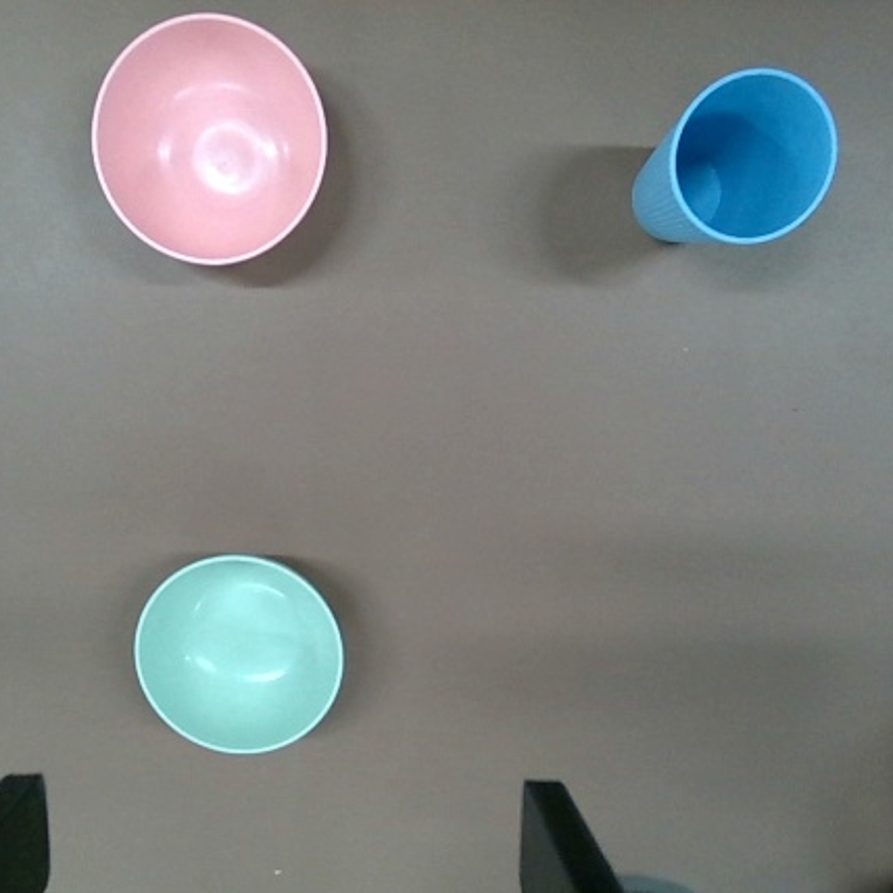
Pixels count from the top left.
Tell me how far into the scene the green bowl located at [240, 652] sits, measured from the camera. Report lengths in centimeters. Roughly 56.5 centimeters
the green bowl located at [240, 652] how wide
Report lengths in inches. Roughly 5.3 inches
